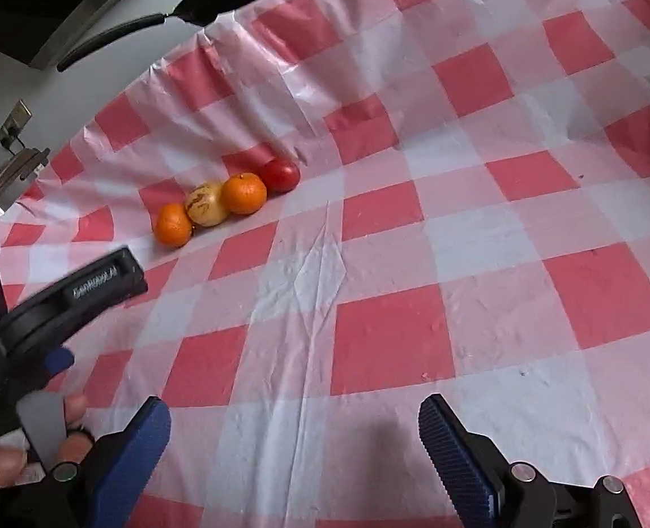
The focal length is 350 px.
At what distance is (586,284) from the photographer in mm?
134

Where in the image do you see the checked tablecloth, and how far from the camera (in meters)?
(407,329), 0.161 meters

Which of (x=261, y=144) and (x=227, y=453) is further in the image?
(x=261, y=144)

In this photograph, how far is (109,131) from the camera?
30.8 cm

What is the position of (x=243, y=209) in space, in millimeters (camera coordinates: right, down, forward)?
(-74, -51, 313)

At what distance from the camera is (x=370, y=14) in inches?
9.01

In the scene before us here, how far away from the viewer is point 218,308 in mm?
236

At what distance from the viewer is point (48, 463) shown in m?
0.102

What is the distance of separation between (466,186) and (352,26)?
0.157 meters

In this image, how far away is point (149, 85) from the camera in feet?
0.891

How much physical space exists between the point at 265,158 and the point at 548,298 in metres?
0.275

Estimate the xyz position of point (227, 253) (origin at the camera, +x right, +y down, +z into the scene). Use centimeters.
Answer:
(-8.2, -1.0, 28.7)

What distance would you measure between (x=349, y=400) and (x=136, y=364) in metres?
0.175

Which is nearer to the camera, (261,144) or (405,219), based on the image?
(405,219)

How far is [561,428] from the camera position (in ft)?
0.318

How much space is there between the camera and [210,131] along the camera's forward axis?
1.009 feet

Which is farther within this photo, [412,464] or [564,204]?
[564,204]

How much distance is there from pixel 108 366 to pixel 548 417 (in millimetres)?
302
